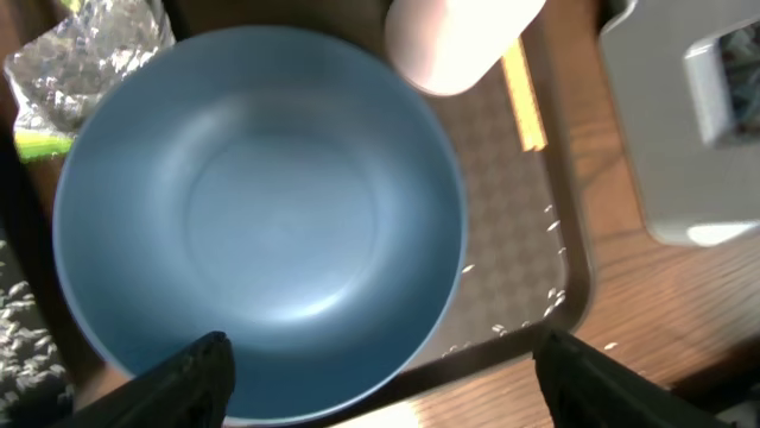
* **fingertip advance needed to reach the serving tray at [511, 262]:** 15.9 centimeters.
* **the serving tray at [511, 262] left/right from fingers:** Right 9.1 centimeters.
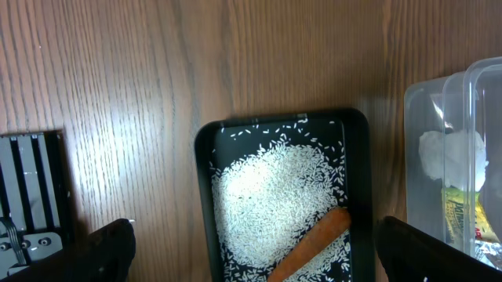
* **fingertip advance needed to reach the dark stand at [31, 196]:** 13.9 centimeters.
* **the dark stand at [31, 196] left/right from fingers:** Left 23.0 centimeters.
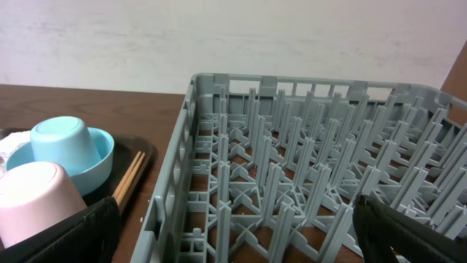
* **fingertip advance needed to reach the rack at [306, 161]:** 19.2 centimeters.
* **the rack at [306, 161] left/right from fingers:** Right 9.7 centimeters.
